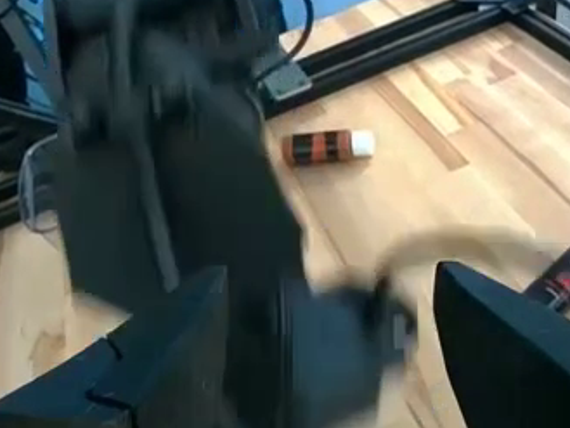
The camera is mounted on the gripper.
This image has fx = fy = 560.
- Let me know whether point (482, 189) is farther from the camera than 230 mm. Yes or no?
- yes
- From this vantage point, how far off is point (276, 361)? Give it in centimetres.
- It's about 18.3 cm away.
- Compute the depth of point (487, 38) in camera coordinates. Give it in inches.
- About 28.4 in from the camera.
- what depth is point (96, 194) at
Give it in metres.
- 0.145 m.
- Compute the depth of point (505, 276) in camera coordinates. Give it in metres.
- Around 0.482 m.
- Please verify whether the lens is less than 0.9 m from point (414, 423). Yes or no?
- yes
